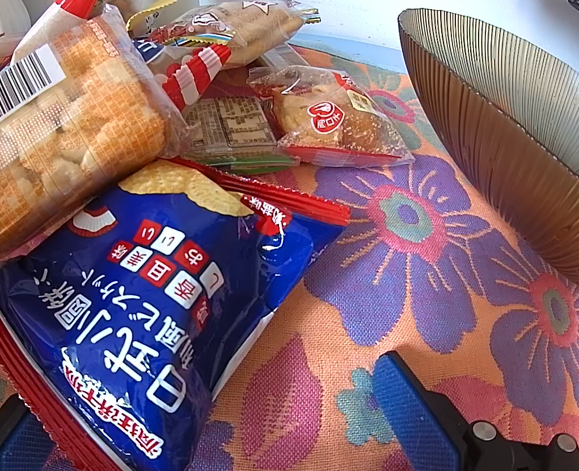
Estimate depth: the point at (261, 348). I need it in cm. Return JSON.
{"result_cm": 11.0}
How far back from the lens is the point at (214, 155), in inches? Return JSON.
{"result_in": 5.7}
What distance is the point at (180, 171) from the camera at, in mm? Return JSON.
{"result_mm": 100}
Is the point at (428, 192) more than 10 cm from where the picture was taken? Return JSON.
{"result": true}
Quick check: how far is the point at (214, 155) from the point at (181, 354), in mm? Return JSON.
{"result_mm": 96}
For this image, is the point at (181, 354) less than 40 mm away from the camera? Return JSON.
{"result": false}
